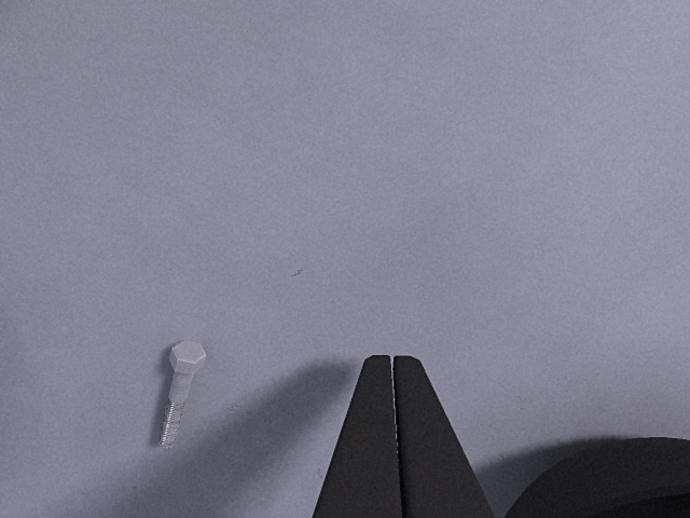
Report the depth value at the bolt at pixel (184,367). In m, please.
=> By my estimate, the bolt at pixel (184,367) is 0.131m from the camera.
Which sits closer to the camera, the point at (484,268) or the point at (492,496), in this frame?
=> Between the point at (484,268) and the point at (492,496), the one more in the foreground is the point at (484,268).
Looking at this photo, what's the depth of the point at (28,68) (m)?
=> The camera's distance to the point at (28,68) comes out to 0.103m.
From where the camera stands, is the point at (439,69) or the point at (650,332) closer?
=> In the comparison between the point at (439,69) and the point at (650,332), the closer to the camera is the point at (439,69).
Find out if the point at (639,398) is farther than 0.2m from the camera
=> no
